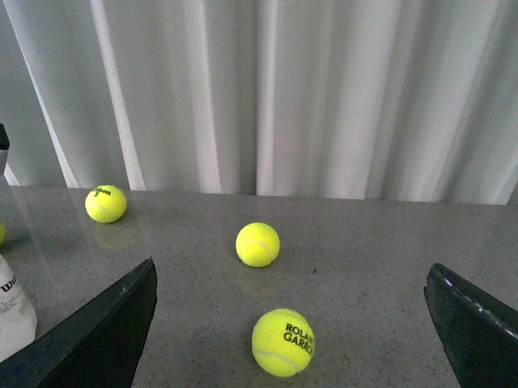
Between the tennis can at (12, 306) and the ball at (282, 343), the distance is 28 cm.
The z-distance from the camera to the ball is 32 cm.
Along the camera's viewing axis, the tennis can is 33 cm out.
